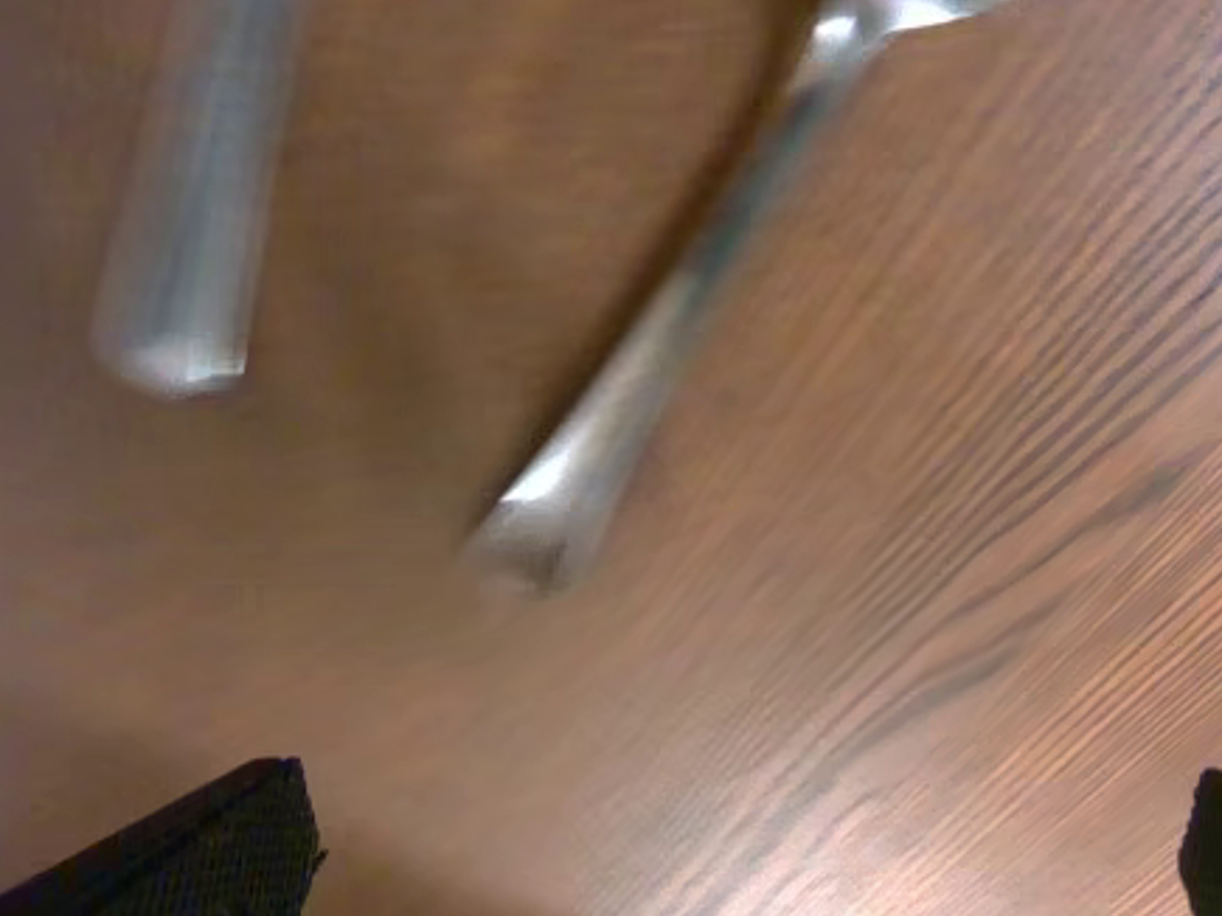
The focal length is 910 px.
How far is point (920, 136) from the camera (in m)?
0.147
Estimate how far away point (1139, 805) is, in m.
0.207
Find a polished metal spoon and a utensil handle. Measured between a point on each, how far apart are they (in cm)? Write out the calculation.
Polished metal spoon: pixel (540, 532), depth ~ 18.7 cm
Utensil handle: pixel (178, 282), depth ~ 17.0 cm
Offset in the image plane ~ 8.0 cm
Depth offset = 18.7 - 17.0 = 1.7 cm
Total distance = sqrt(offset in the image plane**2 + depth offset**2) = sqrt(8.0**2 + 1.7**2) = 8.2 cm
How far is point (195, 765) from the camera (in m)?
0.229
